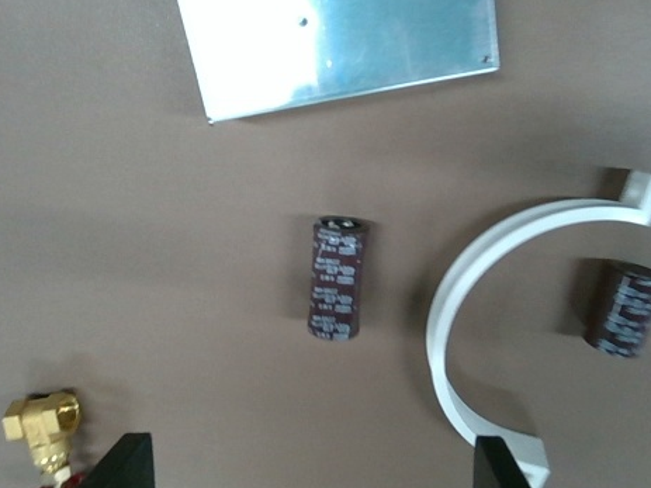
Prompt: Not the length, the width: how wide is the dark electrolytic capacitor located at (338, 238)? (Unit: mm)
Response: 25 millimeters

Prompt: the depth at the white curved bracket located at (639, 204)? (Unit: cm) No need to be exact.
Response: 27 centimeters

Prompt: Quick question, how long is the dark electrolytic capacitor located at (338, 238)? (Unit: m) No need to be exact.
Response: 0.07 meters

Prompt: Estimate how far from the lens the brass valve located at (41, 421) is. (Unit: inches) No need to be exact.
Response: 13 inches

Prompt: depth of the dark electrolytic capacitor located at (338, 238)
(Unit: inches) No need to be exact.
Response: 11 inches

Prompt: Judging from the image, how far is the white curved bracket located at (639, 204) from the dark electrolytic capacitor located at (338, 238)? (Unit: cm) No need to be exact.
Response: 15 centimeters

